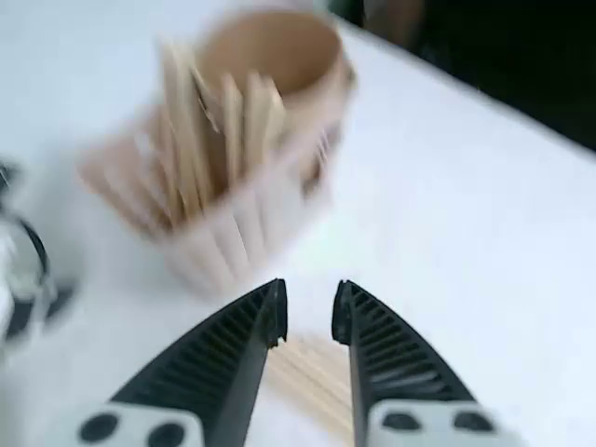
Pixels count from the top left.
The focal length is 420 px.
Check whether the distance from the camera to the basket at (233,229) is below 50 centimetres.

yep

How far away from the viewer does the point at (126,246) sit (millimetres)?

352 millimetres

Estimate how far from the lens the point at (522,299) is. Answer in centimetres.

33.6 centimetres

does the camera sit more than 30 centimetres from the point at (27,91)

yep

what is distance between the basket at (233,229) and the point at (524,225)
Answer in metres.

0.259 metres

